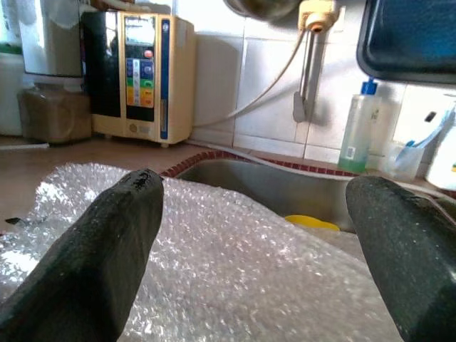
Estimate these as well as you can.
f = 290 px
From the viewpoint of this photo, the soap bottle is 623 mm away.
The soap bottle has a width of 50 mm.
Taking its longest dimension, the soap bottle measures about 202 mm.
